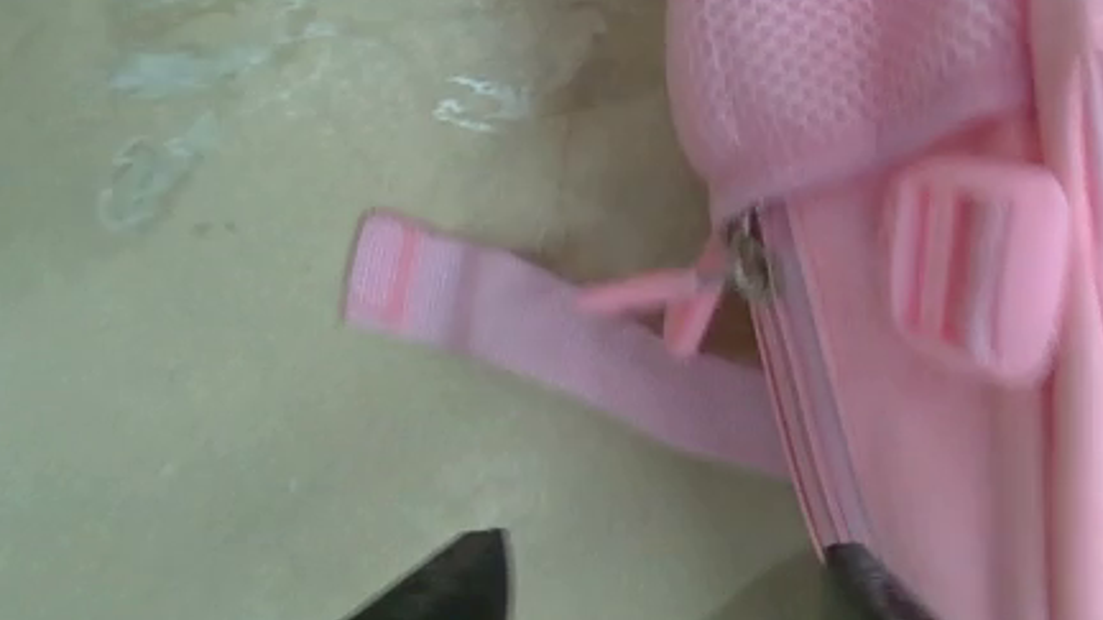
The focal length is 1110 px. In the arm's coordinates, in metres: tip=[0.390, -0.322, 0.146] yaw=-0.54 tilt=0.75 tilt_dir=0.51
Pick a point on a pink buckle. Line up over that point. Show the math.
Pink buckle: pixel (979, 218)
Going straight down, the gripper lands at: (448, 366)
Gap right in the image ~ 0.057 m
Gap up in the image ~ 0.043 m
Image right, in the arm's axes = (cos(yaw), sin(yaw)) = (cos(-0.54), sin(-0.54)) = (0.858, -0.514)
Image up, in the arm's axes = (-sin(yaw), cos(yaw)) = (0.514, 0.858)
Move = gap right * image right + gap up * image up = 0.057 * (0.858, -0.514) + 0.043 * (0.514, 0.858) = (0.071, 0.008) m
New position = tip + move = (0.390, -0.322) + (0.071, 0.008) = (0.461, -0.314) m
Distance to move = sqrt(0.071**2 + 0.008**2) = 0.071 m
Lined up already (within 0.02 m)? 0.071 >= 0.02, so no
